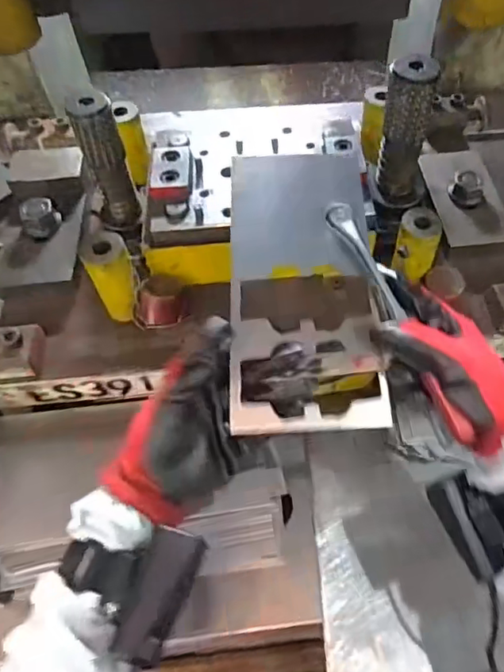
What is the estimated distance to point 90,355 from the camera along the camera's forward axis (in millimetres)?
573

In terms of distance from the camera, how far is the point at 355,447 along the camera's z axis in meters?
0.62

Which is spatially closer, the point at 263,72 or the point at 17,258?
the point at 17,258

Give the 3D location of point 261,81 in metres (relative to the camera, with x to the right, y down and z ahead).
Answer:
(0.024, -0.647, 1.337)

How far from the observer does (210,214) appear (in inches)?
21.39

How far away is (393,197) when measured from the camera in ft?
1.93

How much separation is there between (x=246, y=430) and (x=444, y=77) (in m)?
0.82

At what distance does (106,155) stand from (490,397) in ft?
1.32

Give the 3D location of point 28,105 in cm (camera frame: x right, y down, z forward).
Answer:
(-38.4, -39.9, 95.4)

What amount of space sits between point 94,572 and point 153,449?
77mm

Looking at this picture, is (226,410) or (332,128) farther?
(332,128)

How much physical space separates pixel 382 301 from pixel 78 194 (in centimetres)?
42.8

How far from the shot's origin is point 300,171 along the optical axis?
515mm

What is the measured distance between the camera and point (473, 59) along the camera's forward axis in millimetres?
910

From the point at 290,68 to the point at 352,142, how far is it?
0.95 meters

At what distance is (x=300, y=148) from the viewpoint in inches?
23.11

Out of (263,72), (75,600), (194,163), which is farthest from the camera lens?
(263,72)

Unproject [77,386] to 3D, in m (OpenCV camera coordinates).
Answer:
(-0.170, 0.047, 0.574)

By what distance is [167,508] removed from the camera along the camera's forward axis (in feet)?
1.30

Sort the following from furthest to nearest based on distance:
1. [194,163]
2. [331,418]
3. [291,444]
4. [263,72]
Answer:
[263,72], [291,444], [194,163], [331,418]

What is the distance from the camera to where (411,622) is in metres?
0.55

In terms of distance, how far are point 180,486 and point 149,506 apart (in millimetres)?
27
